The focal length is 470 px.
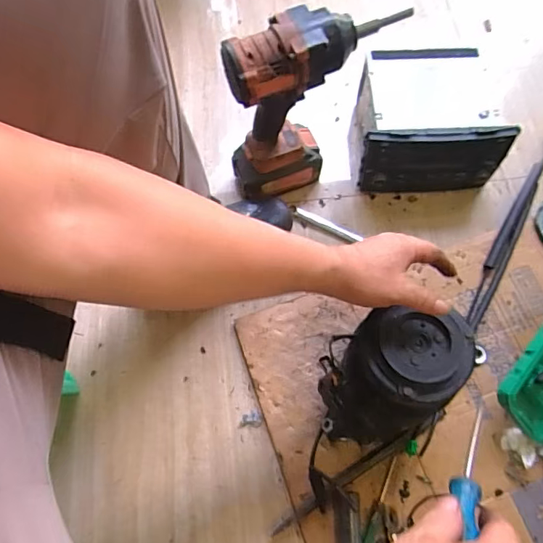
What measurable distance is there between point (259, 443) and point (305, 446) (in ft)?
0.202

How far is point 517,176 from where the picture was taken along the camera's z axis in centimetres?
77.4

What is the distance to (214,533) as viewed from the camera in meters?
0.588

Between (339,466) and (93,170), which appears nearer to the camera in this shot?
(93,170)

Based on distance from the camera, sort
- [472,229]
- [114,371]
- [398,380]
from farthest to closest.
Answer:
[472,229] → [114,371] → [398,380]

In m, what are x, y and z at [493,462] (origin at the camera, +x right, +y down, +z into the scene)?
(0.287, 0.246, 0.607)

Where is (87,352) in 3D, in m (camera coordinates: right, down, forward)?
(-0.263, 0.116, 0.671)

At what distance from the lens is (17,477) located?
0.871 feet

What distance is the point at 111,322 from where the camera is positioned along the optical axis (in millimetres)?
691

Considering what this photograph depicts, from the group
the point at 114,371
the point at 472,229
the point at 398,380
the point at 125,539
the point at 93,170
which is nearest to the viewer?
the point at 93,170

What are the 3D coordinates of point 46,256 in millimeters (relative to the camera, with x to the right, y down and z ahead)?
(-128, -8, 266)

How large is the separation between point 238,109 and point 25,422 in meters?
0.627

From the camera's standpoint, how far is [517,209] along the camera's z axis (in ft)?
2.384

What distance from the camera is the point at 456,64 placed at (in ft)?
2.375

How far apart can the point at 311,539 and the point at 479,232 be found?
49.7cm

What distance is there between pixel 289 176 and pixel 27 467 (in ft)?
1.740

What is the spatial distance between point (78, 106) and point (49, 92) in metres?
0.019

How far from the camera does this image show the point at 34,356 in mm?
313

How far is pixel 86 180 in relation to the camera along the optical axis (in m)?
0.291

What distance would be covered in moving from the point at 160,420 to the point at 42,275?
0.420m

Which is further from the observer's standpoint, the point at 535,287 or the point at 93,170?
the point at 535,287

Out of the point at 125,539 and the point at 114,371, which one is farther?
the point at 114,371

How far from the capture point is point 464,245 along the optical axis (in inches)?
28.30
